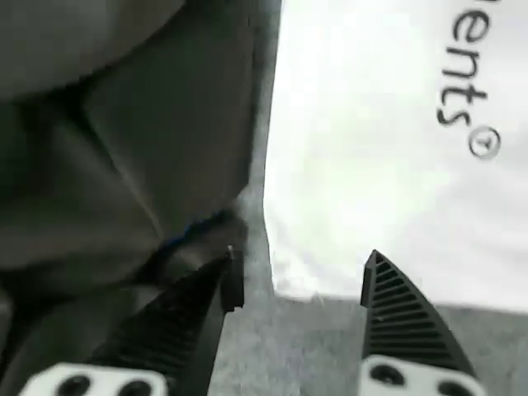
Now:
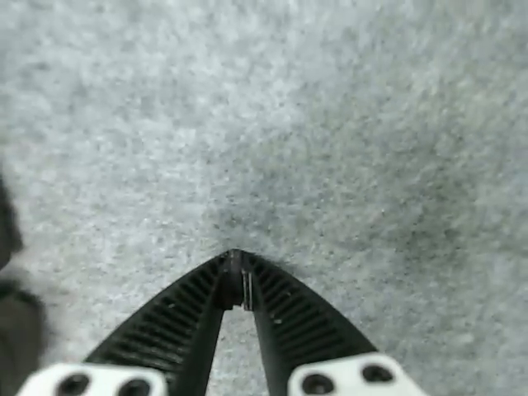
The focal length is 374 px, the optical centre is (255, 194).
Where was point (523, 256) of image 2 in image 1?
out of view
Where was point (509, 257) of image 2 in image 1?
out of view
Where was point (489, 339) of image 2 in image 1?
out of view
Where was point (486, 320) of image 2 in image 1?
out of view
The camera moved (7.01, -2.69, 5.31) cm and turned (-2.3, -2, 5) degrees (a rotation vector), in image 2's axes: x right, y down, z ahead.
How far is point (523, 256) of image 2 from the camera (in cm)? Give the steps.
In image 1: out of view, so can't triangulate
Estimated depth ≈ 11.6 cm
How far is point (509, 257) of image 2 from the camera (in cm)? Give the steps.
In image 1: out of view, so can't triangulate
Estimated depth ≈ 11.6 cm
